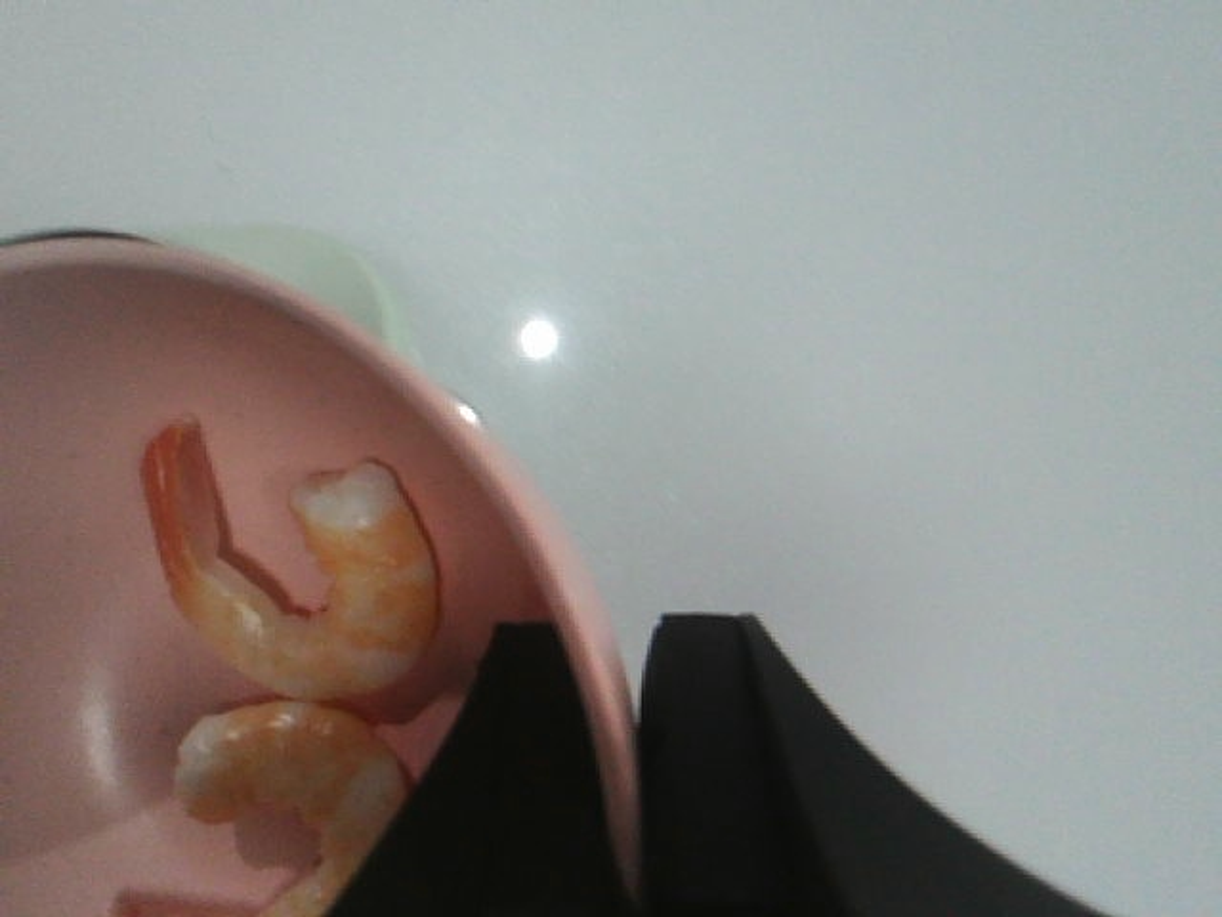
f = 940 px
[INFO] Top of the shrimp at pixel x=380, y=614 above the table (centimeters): 17.1
